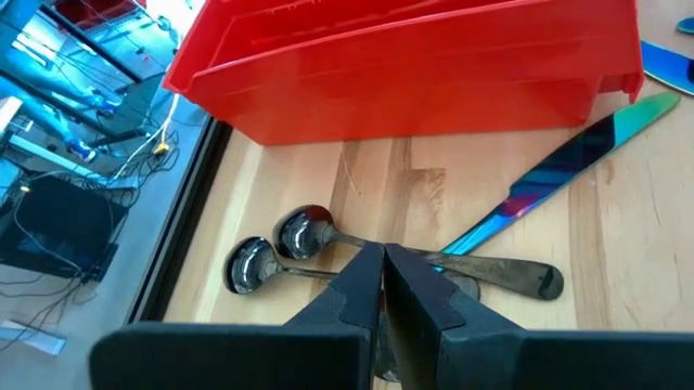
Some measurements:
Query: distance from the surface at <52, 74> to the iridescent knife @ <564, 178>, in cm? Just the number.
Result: 323.4
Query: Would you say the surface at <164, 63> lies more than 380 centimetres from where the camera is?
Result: no
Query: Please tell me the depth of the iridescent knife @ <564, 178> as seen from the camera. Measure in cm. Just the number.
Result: 20.8
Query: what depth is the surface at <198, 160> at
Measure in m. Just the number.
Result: 0.342
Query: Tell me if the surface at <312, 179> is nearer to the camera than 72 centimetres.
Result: yes
